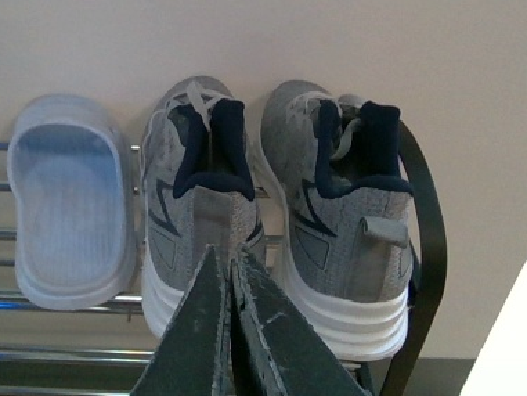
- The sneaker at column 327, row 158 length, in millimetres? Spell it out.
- one hundred eighty-three millimetres
